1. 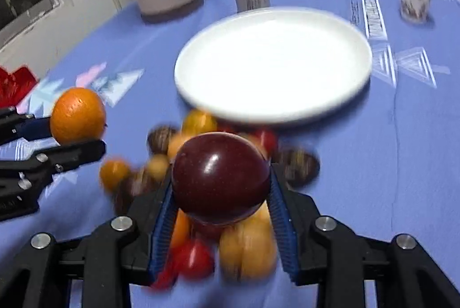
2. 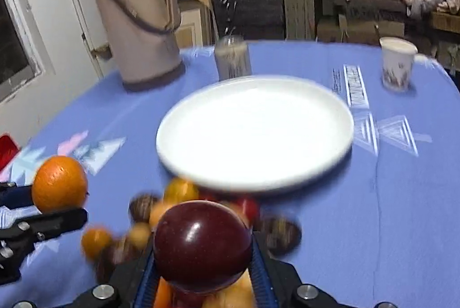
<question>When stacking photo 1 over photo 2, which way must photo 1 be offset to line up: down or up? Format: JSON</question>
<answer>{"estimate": "down"}</answer>
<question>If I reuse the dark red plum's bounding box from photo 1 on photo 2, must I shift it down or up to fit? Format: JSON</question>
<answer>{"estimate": "down"}</answer>
